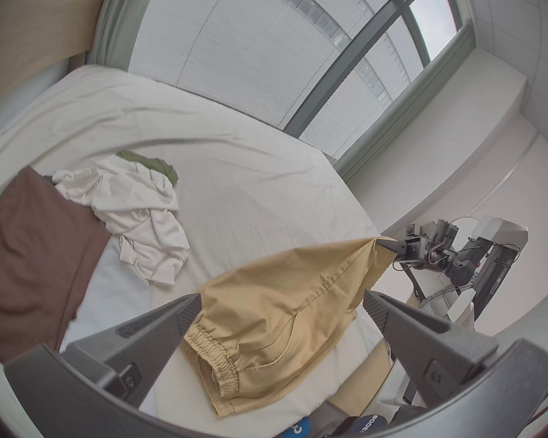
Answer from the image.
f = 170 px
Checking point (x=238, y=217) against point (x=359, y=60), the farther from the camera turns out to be point (x=359, y=60).
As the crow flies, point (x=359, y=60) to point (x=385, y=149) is 1.15 m.
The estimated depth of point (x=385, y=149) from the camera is 1.78 m.
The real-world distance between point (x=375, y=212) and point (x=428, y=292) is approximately 1.51 m.
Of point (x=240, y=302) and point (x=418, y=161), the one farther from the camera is point (x=418, y=161).
